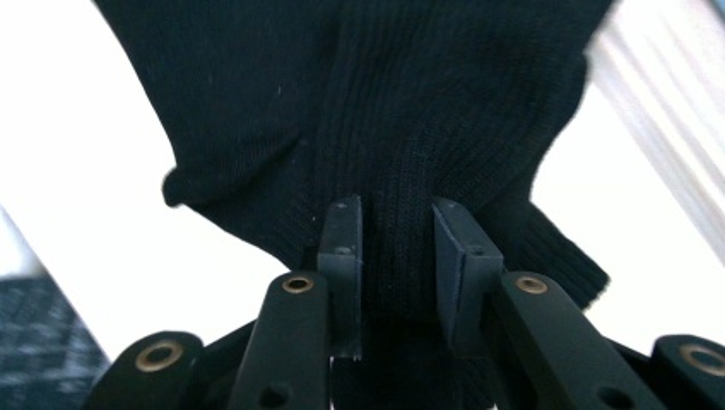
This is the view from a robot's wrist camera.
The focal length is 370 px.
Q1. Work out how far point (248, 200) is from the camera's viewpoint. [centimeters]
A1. 11.0 centimeters.

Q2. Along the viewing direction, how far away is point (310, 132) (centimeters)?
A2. 10.7 centimeters.

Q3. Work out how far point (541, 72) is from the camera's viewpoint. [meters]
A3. 0.101 meters.

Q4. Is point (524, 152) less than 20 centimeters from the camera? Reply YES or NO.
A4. YES.

